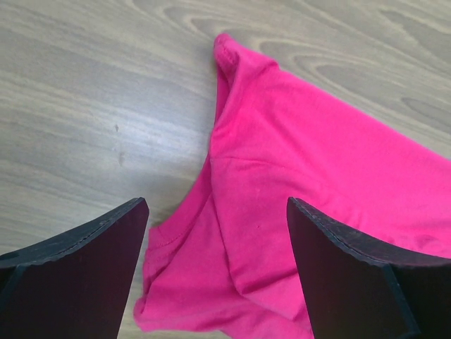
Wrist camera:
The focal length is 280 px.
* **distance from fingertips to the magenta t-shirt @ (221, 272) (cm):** 11.1
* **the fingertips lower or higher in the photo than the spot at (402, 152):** lower
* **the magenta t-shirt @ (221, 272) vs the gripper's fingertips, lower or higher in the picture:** lower
